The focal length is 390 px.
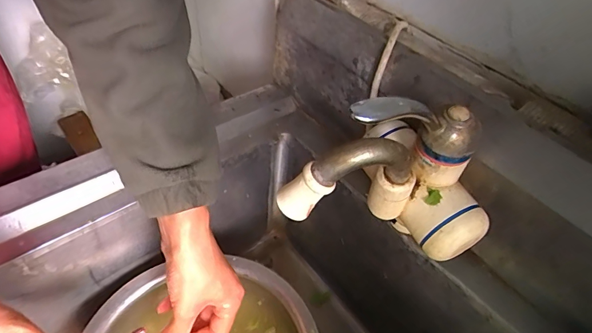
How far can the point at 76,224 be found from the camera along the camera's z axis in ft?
1.331

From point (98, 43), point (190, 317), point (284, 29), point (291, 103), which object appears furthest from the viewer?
point (291, 103)

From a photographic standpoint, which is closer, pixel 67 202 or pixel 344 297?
pixel 67 202

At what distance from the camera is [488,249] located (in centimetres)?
40.1

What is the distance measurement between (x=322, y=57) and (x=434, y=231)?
0.255 m

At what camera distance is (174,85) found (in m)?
0.361

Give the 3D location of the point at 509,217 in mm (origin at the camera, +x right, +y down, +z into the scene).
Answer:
(201, 48, 361)

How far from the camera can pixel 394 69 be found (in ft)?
1.377

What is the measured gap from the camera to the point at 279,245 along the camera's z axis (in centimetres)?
68.5

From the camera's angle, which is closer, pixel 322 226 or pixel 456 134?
pixel 456 134

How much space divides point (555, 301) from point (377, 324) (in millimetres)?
253

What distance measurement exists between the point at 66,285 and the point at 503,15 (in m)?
0.584

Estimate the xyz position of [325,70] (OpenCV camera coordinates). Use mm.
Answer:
(37, -118, 482)

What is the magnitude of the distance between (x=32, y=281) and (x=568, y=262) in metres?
0.519

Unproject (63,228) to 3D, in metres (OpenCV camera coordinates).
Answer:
(-0.240, 0.064, 0.402)

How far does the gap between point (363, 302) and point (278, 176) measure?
0.225 meters

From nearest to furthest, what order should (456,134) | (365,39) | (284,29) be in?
(456,134)
(365,39)
(284,29)

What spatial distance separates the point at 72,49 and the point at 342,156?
0.262 m

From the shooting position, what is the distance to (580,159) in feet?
1.061

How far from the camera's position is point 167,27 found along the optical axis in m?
0.354

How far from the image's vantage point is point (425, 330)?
0.481 meters

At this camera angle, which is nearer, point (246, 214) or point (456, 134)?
point (456, 134)

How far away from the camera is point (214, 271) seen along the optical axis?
15.14 inches
